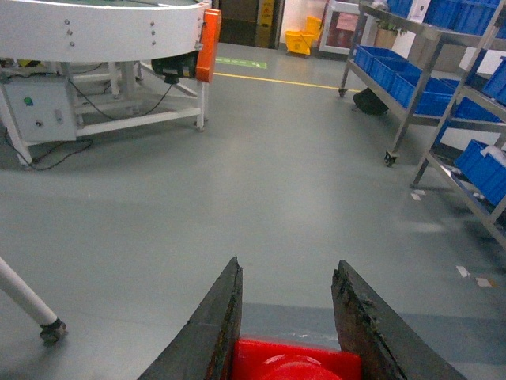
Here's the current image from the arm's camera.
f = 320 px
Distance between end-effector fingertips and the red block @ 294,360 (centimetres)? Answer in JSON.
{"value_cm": 3.2}
